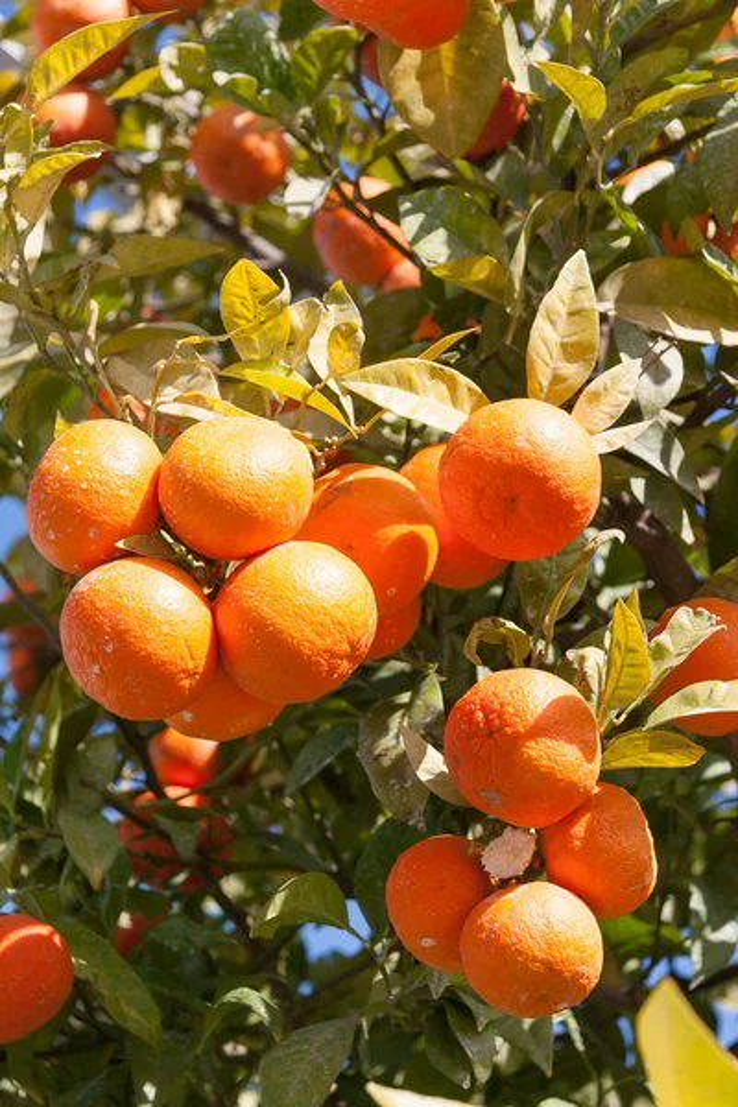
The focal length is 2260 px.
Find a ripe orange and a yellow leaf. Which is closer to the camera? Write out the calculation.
Ripe orange: at (139, 637), depth ~ 97.9 cm
Yellow leaf: at (563, 336), depth ~ 111.0 cm
Depths: 97.9 < 111.0
Closer: ripe orange
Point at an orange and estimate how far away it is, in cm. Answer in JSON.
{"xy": [523, 748], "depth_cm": 100.1}
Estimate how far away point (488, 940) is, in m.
1.00
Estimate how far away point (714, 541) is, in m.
1.32
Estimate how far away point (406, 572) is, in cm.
107.1
